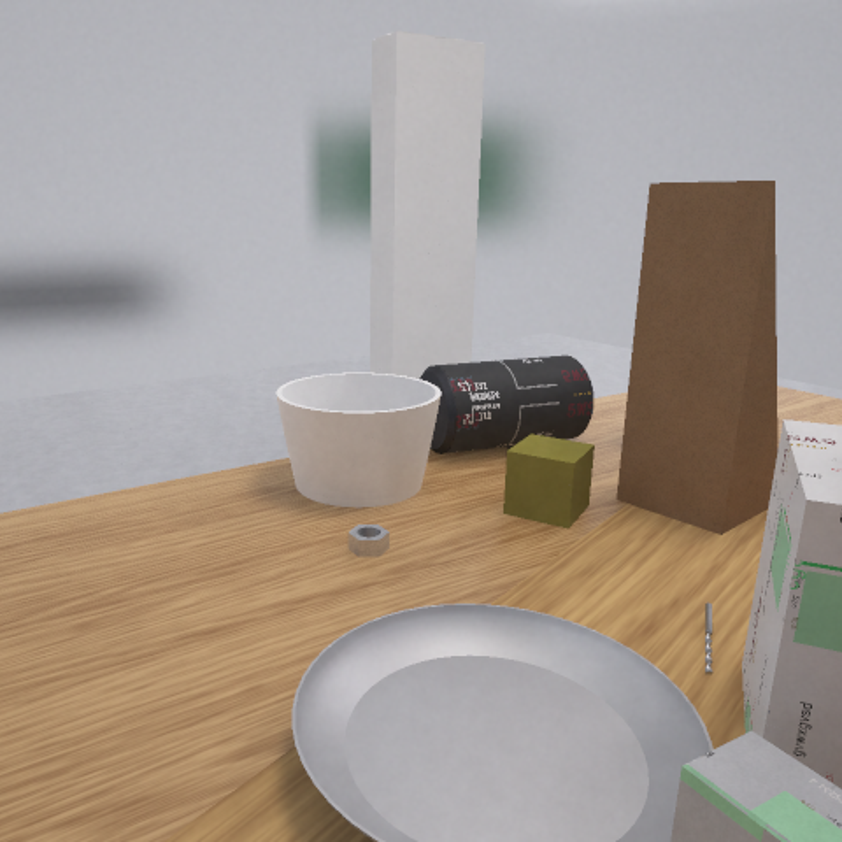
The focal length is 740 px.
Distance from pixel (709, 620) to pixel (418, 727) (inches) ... 6 in
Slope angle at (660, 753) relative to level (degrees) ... 31°
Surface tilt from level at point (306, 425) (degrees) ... 81°
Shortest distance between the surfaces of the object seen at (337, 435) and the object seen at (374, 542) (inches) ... 2 in
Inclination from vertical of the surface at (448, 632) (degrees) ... 54°
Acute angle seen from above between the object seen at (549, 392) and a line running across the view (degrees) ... 24°
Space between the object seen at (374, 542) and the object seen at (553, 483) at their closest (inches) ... 3 in
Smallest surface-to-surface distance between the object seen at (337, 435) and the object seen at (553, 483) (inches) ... 2 in
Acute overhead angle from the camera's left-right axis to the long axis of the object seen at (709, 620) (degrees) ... 71°
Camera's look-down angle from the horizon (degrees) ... 16°
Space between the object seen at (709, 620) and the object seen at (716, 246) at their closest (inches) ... 4 in
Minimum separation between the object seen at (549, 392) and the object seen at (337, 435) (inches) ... 1 in
